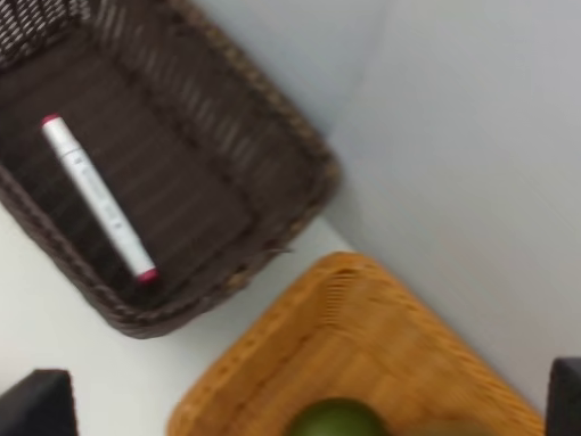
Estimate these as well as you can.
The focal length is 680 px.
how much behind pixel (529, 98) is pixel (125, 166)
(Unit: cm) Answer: 21.1
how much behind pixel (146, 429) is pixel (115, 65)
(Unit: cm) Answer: 9.1
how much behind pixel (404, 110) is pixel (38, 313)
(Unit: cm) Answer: 7.8
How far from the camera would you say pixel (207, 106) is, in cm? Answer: 54.3
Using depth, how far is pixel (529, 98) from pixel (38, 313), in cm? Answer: 35.5
